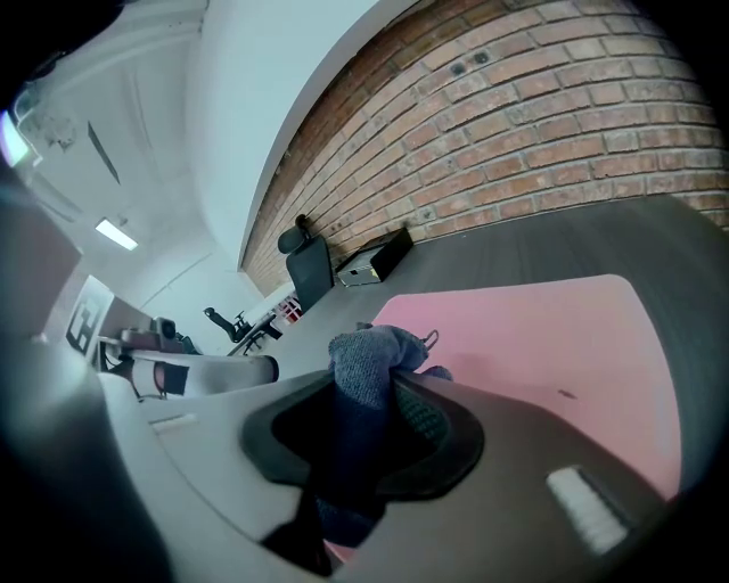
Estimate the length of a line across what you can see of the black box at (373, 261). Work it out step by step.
Physical size ≈ 29.2 cm
Endpoints: (348, 285), (406, 232)
Size in the image = √((406 - 348)² + (285 - 232)²) = 79 px
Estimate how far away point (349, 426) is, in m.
0.08
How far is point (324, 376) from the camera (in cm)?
8.7
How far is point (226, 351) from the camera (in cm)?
332.7
